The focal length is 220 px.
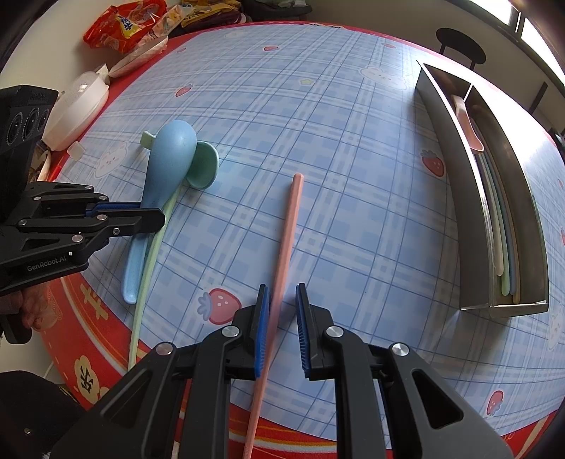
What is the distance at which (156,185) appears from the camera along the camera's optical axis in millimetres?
134

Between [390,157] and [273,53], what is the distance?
0.260m

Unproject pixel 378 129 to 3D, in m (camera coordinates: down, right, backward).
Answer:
(-0.099, 0.091, -0.172)

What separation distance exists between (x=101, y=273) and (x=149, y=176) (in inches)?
4.48

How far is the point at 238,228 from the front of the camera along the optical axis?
15.2cm

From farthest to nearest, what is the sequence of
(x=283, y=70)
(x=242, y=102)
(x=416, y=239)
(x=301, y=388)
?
1. (x=283, y=70)
2. (x=242, y=102)
3. (x=416, y=239)
4. (x=301, y=388)

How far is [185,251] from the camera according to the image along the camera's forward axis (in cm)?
15.1

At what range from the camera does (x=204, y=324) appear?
0.131 m

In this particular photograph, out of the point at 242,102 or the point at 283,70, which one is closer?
the point at 242,102

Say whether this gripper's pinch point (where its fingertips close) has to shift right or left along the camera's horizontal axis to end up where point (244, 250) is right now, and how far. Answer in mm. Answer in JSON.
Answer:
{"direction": "left", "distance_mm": 26}

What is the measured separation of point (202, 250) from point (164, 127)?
98 millimetres

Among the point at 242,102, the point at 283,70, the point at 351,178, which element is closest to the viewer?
the point at 351,178

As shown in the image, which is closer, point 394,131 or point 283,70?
point 394,131

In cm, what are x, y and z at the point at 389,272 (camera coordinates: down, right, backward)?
(2.5, 7.1, -12.9)

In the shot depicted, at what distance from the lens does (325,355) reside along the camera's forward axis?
0.071 metres

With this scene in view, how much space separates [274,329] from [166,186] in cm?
12.2

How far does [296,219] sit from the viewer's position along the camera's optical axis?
14.9cm

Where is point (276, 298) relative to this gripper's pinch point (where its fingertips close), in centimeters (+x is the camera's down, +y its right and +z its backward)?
(0.2, -0.4, -0.1)

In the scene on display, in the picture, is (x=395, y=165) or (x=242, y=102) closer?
(x=395, y=165)

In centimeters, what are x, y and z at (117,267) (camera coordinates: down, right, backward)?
(3.0, -14.7, -15.3)

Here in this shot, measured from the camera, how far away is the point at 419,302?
0.389 ft

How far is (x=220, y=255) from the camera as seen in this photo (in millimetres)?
146

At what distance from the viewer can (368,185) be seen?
153 mm

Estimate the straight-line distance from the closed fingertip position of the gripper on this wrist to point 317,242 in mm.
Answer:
41

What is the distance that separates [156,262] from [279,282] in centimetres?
9.9

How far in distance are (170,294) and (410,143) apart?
241mm

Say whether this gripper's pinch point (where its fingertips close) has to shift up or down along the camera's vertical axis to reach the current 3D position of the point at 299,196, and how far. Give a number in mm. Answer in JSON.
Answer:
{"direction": "up", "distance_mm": 64}
